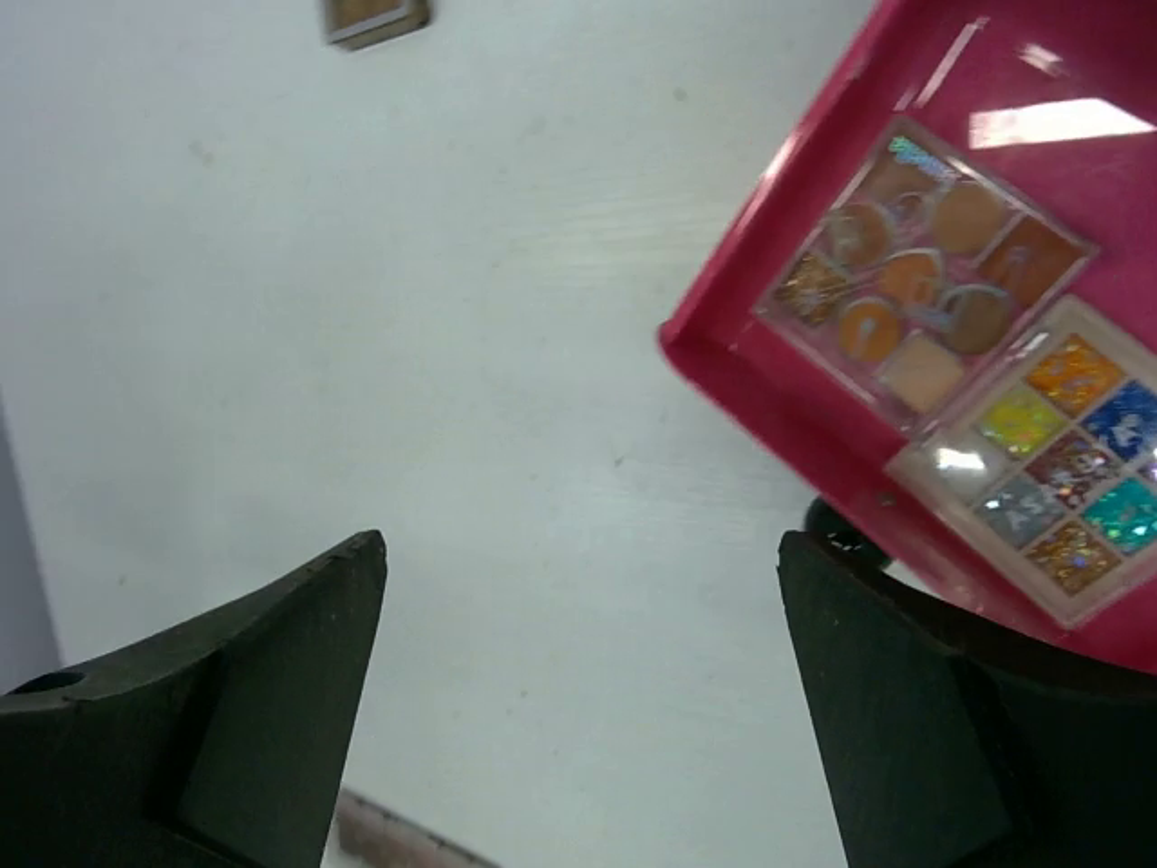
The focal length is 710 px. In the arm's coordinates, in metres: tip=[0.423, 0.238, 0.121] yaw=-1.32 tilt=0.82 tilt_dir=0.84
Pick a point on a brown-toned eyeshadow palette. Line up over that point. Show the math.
Brown-toned eyeshadow palette: pixel (922, 272)
Spot straight below the gripper: (761, 443)
Error right in the picture ~ 0.051 m
Error up in the picture ~ 0.058 m
Picture right, in the arm's axes = (cos(yaw), sin(yaw)) = (cos(-1.32), sin(-1.32)) = (0.248, -0.969)
Picture up, in the arm's axes = (-sin(yaw), cos(yaw)) = (0.969, 0.248)
Move = error right * picture right + error up * picture up = 0.051 * (0.248, -0.969) + 0.058 * (0.969, 0.248) = (0.069, -0.035) m
Goal = tip + move = (0.423, 0.238) + (0.069, -0.035) = (0.492, 0.203) m
Length of the move = sqrt(0.069**2 + (-0.035)**2) = 0.077 m
Lined up to begin with (within 0.02 m)? 0.077 >= 0.02, so no
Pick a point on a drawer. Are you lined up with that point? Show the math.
Drawer: pixel (796, 416)
Spot straight below the gripper: (761, 443)
Error right in the picture ~ 0.016 m
Error up in the picture ~ 0.013 m
Picture right, in the arm's axes = (cos(yaw), sin(yaw)) = (cos(-1.32), sin(-1.32)) = (0.248, -0.969)
Picture up, in the arm's axes = (-sin(yaw), cos(yaw)) = (0.969, 0.248)
Move = error right * picture right + error up * picture up = 0.016 * (0.248, -0.969) + 0.013 * (0.969, 0.248) = (0.017, -0.012) m
Goal = tip + move = (0.423, 0.238) + (0.017, -0.012) = (0.440, 0.226) m
Length of the move = sqrt(0.017**2 + (-0.012)**2) = 0.021 m
Lined up (within 0.02 m)? 0.021 >= 0.02, so no
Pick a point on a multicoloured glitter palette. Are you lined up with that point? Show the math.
Multicoloured glitter palette: pixel (1060, 462)
Spot straight below the gripper: (761, 443)
Error right in the picture ~ 0.091 m
Error up in the picture ~ 0.005 m, ignoring height (the point only appears below the landing spot because of the viewpoint)
Picture right, in the arm's axes = (cos(yaw), sin(yaw)) = (cos(-1.32), sin(-1.32)) = (0.248, -0.969)
Picture up, in the arm's axes = (-sin(yaw), cos(yaw)) = (0.969, 0.248)
Move = error right * picture right + error up * picture up = 0.091 * (0.248, -0.969) + 0.005 * (0.969, 0.248) = (0.027, -0.087) m
Goal = tip + move = (0.423, 0.238) + (0.027, -0.087) = (0.450, 0.151) m
Length of the move = sqrt(0.027**2 + (-0.087)**2) = 0.091 m
Lined up (within 0.02 m)? 0.091 >= 0.02, so no
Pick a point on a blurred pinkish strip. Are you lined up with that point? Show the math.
Blurred pinkish strip: pixel (389, 836)
Spot straight below the gripper: (761, 443)
Error right in the picture ~ -0.212 m
Error up in the picture ~ -0.253 m
Picture right, in the arm's axes = (cos(yaw), sin(yaw)) = (cos(-1.32), sin(-1.32)) = (0.248, -0.969)
Picture up, in the arm's axes = (-sin(yaw), cos(yaw)) = (0.969, 0.248)
Move = error right * picture right + error up * picture up = -0.212 * (0.248, -0.969) + (-0.253) * (0.969, 0.248) = (-0.298, 0.143) m
Goal = tip + move = (0.423, 0.238) + (-0.298, 0.143) = (0.125, 0.381) m
Length of the move = sqrt((-0.298)**2 + 0.143**2) = 0.331 m
Lined up (within 0.02 m)? 0.331 >= 0.02, so no
